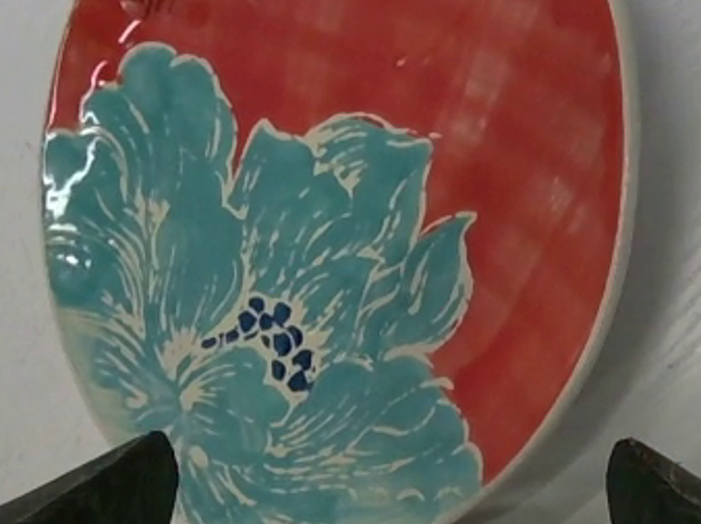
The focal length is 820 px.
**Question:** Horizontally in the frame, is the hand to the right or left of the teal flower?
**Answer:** right

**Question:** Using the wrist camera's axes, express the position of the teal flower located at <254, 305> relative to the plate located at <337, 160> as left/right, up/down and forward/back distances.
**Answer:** left 2.8 cm, down 4.0 cm, forward 2.2 cm

